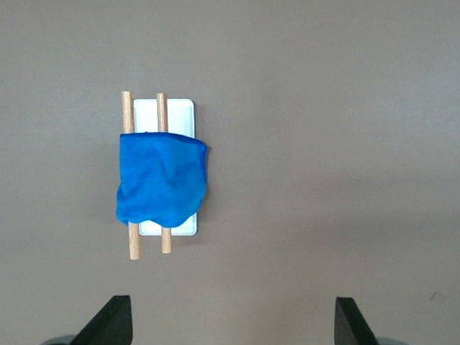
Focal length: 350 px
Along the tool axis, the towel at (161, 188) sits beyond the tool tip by 13 in.
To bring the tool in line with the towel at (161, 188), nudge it left.
